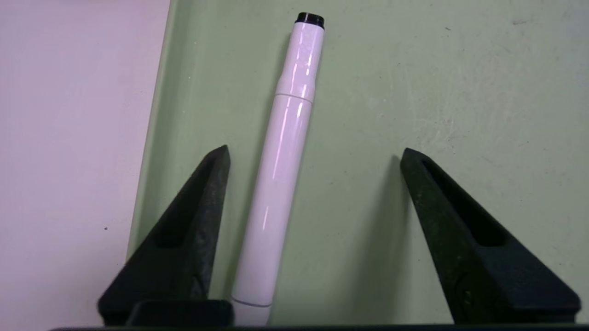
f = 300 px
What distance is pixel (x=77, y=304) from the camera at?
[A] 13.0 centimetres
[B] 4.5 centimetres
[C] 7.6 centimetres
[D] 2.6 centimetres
A
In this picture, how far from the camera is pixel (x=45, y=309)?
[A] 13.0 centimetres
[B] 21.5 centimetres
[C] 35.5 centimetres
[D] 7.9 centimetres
A
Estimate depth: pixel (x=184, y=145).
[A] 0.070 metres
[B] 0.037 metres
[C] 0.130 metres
C
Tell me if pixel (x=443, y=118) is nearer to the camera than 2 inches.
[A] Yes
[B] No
B
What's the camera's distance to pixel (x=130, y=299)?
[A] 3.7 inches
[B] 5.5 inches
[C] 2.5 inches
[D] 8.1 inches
C
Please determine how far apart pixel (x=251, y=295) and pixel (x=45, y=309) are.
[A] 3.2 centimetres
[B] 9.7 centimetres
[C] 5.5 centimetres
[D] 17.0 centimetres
B
